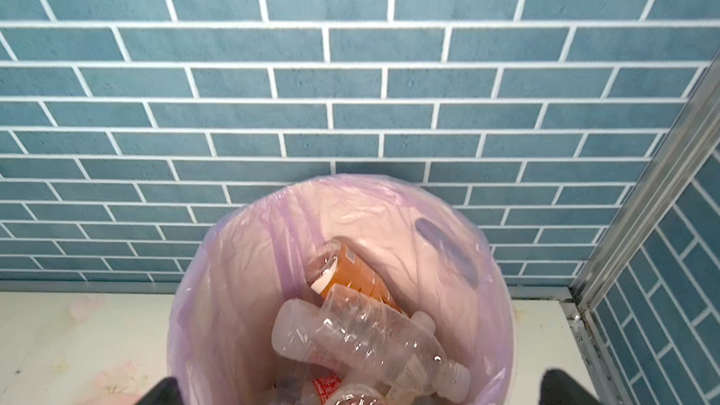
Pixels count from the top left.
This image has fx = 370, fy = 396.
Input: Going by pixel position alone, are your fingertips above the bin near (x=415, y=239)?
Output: no
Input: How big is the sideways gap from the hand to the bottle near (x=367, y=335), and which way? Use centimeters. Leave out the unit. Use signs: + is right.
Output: +1.2
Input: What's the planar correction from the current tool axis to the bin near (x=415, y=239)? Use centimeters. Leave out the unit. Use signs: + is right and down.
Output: +6.6, +14.9
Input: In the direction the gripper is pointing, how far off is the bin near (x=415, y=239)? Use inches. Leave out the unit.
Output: 10.7
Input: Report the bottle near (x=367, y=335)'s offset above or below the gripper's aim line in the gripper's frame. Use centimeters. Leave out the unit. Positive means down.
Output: +20.0
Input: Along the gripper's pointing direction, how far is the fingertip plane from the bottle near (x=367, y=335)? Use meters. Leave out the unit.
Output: 0.195
